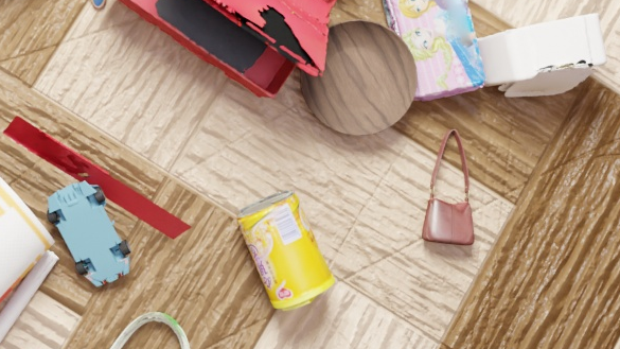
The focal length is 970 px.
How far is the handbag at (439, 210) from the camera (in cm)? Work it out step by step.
Edges: (451, 129), (450, 244)
Actual size ≈ 12.1 cm
Size in pixels = sqrt((451 - 450)^2 + (244 - 129)^2) = 115 px
Depth = focal length * actual size / size in pixels = 970 * 12.1 / 115 = 102.1 cm
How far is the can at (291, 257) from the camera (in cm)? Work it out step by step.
Edges: (261, 199), (307, 304)
Actual size ≈ 11.4 cm
Size in pixels = sqrt((307 - 261)^2 + (304 - 199)^2) = 115 px
Depth = focal length * actual size / size in pixels = 970 * 11.4 / 115 = 96.2 cm
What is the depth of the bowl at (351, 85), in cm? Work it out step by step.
Edges: (300, 77), (417, 77)
Actual size ≈ 12.1 cm
Size in pixels = 417 - 300 = 117 px
Depth = focal length * actual size / size in pixels = 970 * 12.1 / 117 = 100.3 cm
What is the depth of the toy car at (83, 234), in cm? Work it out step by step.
Edges: (66, 186), (114, 281)
Actual size ≈ 10.7 cm
Size in pixels = sqrt((114 - 66)^2 + (281 - 186)^2) = 106 px
Depth = focal length * actual size / size in pixels = 970 * 10.7 / 106 = 97.9 cm
